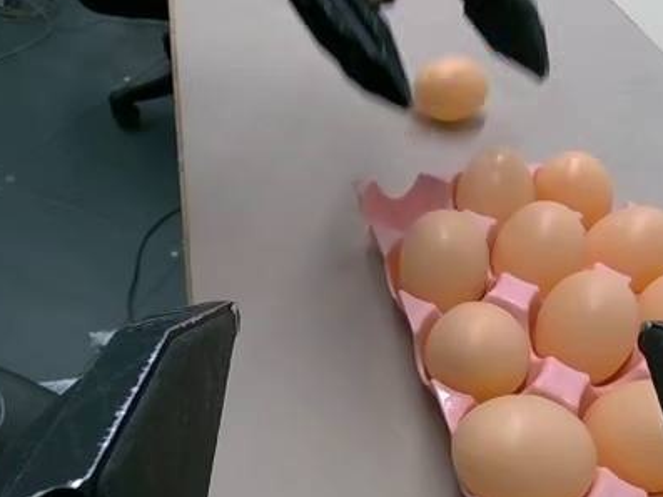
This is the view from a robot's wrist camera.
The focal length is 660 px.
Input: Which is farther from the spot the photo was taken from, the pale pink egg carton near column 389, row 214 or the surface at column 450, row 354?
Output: The pale pink egg carton near column 389, row 214.
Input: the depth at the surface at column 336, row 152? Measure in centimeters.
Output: Approx. 40.0cm.
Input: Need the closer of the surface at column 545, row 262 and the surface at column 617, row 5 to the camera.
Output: The surface at column 545, row 262.
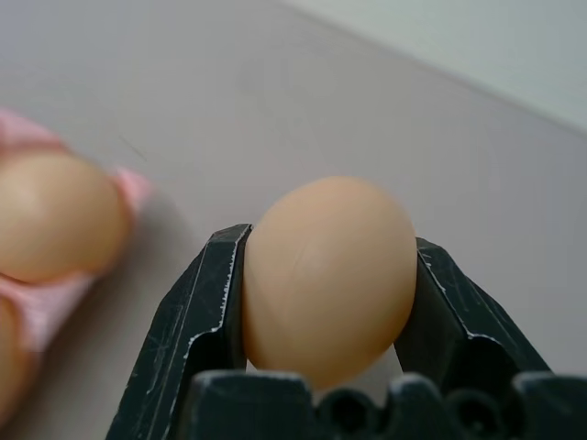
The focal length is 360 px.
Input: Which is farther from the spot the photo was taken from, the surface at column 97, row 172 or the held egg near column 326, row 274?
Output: The surface at column 97, row 172.
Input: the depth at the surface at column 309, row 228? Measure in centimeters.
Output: Approx. 7.1cm.
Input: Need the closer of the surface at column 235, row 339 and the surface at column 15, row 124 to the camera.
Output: The surface at column 235, row 339.
